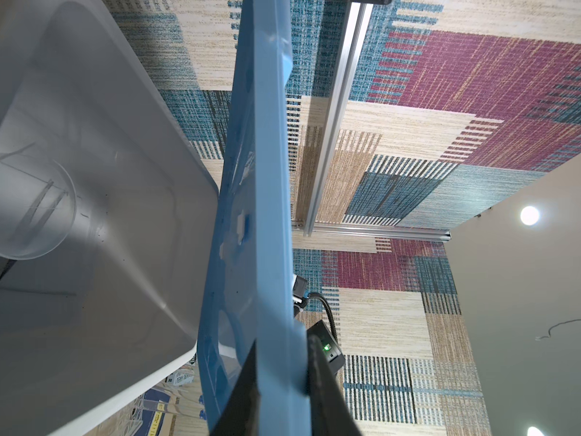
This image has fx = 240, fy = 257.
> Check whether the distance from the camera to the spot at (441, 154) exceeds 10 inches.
Yes.
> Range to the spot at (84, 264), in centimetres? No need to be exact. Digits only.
32
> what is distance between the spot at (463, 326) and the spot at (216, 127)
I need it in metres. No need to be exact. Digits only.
1.00
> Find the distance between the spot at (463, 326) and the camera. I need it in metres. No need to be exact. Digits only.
0.86
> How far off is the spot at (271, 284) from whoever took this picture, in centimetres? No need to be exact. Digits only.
7
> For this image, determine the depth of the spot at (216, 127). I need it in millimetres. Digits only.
573
